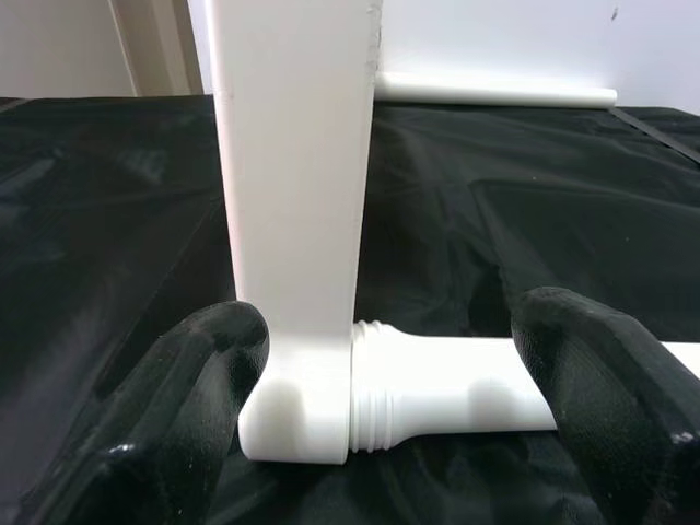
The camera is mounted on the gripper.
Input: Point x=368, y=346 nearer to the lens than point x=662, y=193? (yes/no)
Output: Yes.
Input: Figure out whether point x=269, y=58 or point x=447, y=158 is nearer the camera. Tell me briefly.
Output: Point x=269, y=58, it seems.
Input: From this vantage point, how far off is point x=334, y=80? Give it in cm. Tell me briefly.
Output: That's 9.8 centimeters.
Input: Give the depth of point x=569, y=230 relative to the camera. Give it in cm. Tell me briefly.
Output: 32.3 centimeters or so.
